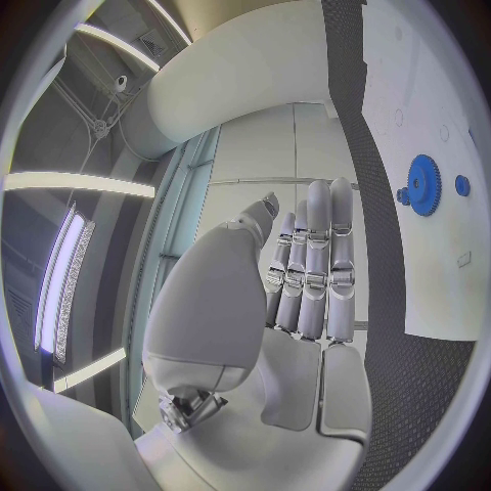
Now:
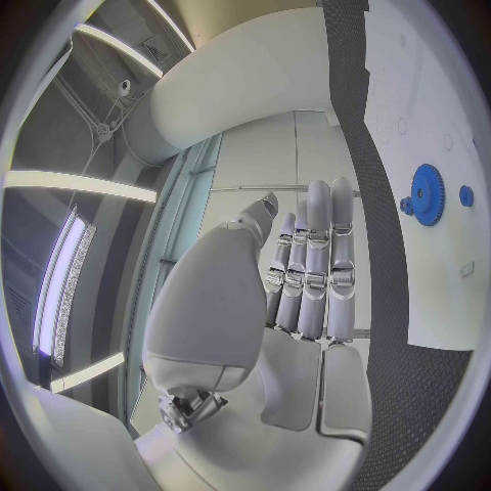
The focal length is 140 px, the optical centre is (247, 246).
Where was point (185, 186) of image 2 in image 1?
[183, 181]
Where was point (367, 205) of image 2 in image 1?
[365, 196]
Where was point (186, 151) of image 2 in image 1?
[184, 145]
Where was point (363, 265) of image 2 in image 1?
[361, 256]
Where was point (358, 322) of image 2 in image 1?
[357, 314]
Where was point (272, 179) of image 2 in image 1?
[271, 172]
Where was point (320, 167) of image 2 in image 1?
[319, 159]
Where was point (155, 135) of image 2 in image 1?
[153, 130]
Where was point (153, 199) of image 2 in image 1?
[152, 195]
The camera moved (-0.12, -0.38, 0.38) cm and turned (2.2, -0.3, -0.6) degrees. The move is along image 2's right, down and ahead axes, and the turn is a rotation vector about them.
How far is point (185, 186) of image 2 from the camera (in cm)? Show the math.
Match in image 1: (183, 181)
Lens distortion: too large to triangulate
Depth by eye ≈ 214.3 cm
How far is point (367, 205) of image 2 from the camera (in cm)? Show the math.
Match in image 1: (365, 196)
Lens distortion: too large to triangulate
Depth by eye ≈ 26.7 cm
